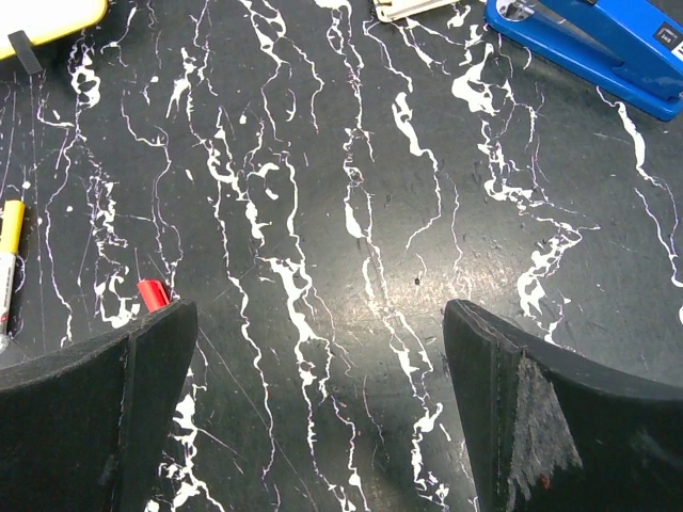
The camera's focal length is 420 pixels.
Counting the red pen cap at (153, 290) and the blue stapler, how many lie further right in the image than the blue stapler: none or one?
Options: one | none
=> none
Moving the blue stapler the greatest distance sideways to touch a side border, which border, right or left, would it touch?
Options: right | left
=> left
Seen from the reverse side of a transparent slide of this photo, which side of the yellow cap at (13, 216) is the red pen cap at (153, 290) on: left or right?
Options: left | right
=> left
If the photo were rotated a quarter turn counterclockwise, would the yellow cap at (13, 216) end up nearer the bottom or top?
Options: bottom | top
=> bottom
